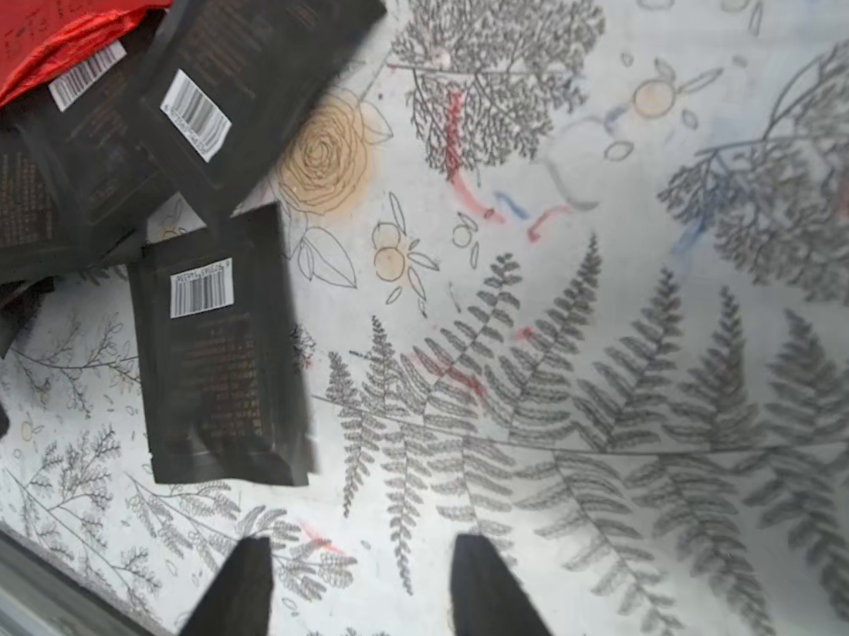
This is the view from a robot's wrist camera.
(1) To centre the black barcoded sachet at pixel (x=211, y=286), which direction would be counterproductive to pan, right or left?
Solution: right
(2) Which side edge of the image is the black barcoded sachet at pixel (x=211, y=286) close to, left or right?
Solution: left
